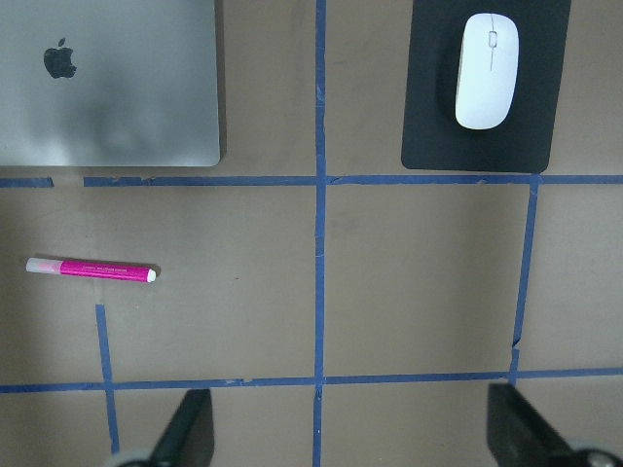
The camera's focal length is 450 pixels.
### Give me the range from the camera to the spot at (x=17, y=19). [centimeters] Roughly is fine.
43

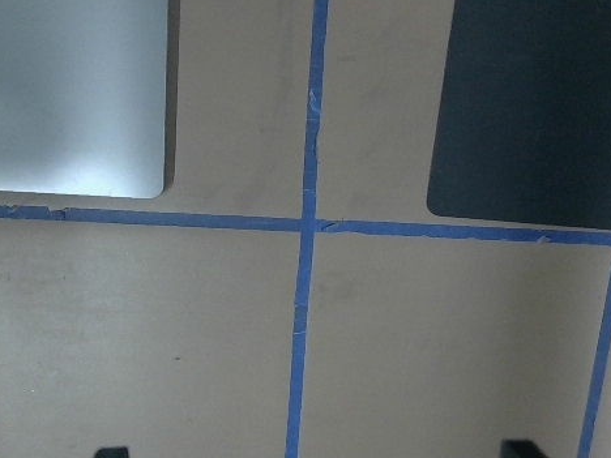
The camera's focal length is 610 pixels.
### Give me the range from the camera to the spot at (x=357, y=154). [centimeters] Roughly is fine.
45

